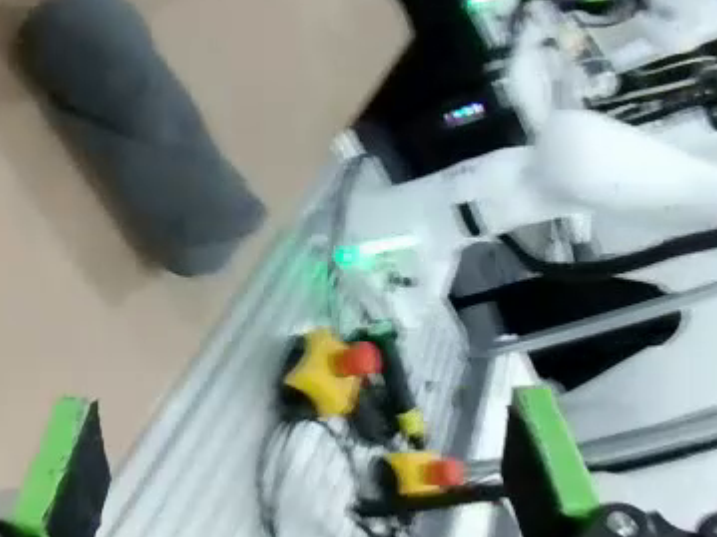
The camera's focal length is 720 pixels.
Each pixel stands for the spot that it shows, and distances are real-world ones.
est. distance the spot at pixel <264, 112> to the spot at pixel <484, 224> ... 0.396 metres.
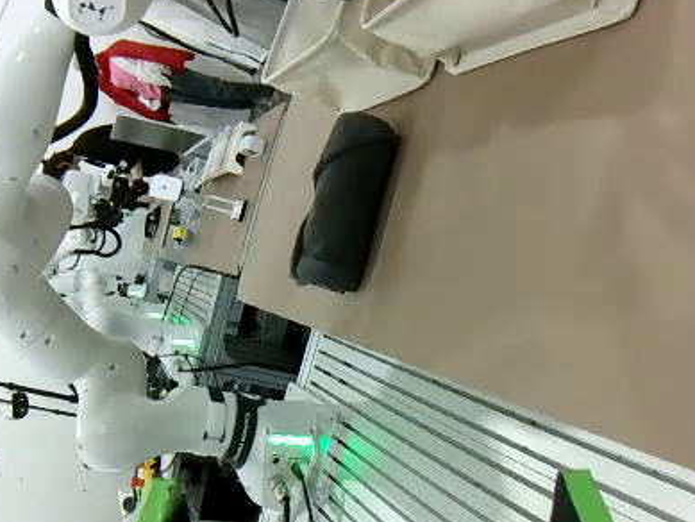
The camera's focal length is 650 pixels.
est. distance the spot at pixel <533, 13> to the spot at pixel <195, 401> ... 0.759 metres.
